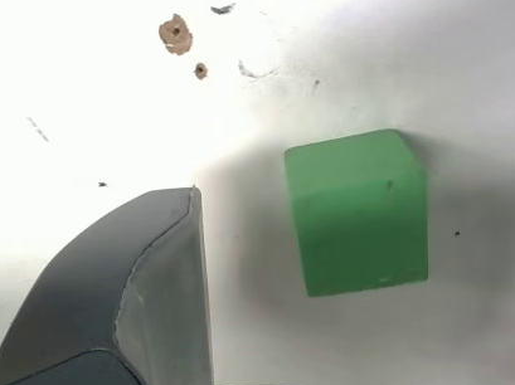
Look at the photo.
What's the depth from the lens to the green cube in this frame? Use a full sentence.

The green cube is at a depth of 15.1 cm.

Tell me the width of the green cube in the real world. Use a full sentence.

To fit around the green cube, the fingers should spread 4.0 cm.

